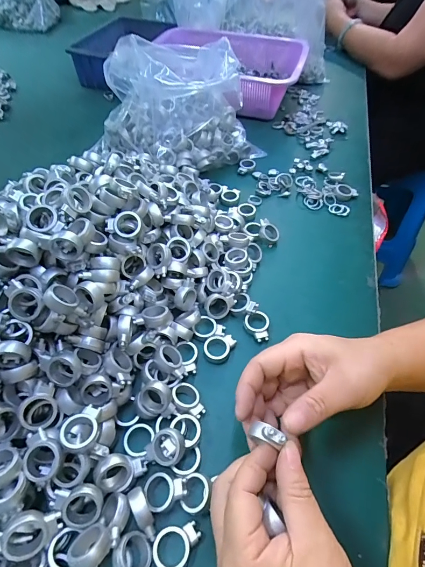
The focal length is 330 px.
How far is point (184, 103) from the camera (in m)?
0.414
